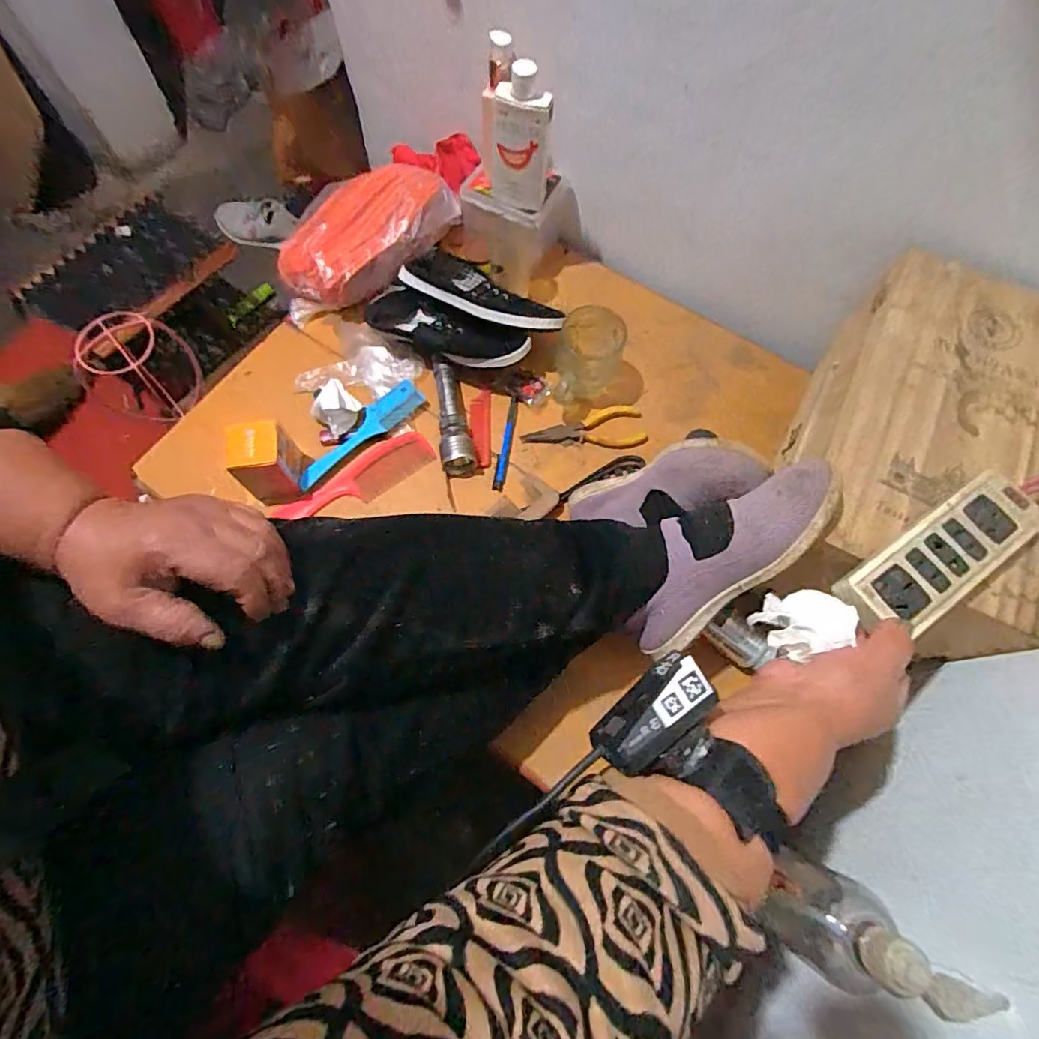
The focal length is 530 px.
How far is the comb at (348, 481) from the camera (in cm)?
62.7
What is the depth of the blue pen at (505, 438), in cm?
65.9
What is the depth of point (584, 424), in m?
0.66
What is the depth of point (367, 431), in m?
0.64
